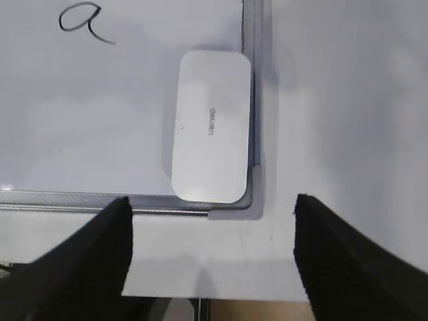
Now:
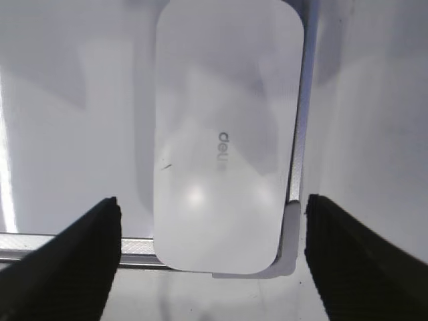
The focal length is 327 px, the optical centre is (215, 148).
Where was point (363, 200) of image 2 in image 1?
[305, 172]
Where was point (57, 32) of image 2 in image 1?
[124, 75]
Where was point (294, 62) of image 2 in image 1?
[248, 75]
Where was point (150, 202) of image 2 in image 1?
[168, 173]
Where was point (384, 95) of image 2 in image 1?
[306, 106]
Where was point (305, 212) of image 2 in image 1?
[269, 182]
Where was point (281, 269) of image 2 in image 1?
[253, 212]
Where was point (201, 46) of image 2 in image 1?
[201, 69]
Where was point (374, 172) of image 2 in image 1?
[308, 153]
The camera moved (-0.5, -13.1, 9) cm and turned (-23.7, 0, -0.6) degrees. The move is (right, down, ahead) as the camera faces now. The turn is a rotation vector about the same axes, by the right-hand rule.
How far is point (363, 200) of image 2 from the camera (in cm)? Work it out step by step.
Same point in image 1: (305, 172)
Lens distortion: small
With the camera's turn undone = (305, 172) rotated by (23.7, 0, 0.6) degrees = (311, 33)
Parallax in y = 33 - 200 = -167 px
Pixels from centre = 33 - 148 = -115 px
Depth = (focal length * move down - pixels from centre * move ahead) / parallax = (327 * (-13.1) - (-115) * 9) / (-167) = (-4283.7 - (-1035)) / (-167) = -3248.7 / (-167) = 19.5 cm
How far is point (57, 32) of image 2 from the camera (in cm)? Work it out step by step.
Same point in image 1: (124, 75)
Lens distortion: small
With the camera's turn undone = (124, 75) rotated by (23.7, 0, 0.6) degrees = (106, -93)
Parallax in y = -93 - 32 = -125 px
Pixels from centre = -93 - 148 = -241 px
Depth = (focal length * move down - pixels from centre * move ahead) / parallax = (327 * (-13.1) - (-241) * 9) / (-125) = (-4283.7 - (-2169)) / (-125) = -2114.7 / (-125) = 16.9 cm
